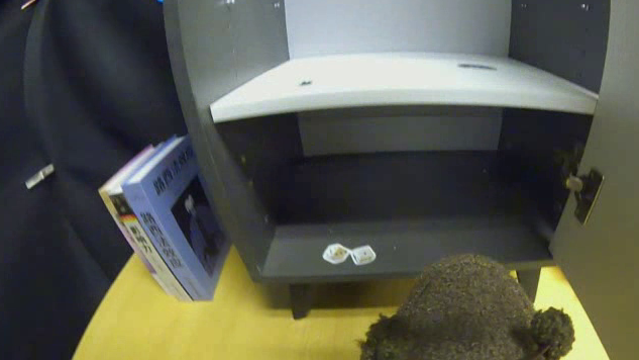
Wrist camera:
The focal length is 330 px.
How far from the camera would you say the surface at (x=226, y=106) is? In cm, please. Estimated at 26.3 centimetres.
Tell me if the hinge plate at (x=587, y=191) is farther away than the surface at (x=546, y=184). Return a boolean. false
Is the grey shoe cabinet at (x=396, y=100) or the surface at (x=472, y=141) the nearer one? The grey shoe cabinet at (x=396, y=100) sits closer.
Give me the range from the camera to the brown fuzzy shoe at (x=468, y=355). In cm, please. Around 8.9 centimetres.
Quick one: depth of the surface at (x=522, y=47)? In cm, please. The depth is 36.7 centimetres.
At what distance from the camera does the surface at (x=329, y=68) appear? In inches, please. Around 14.1 inches.
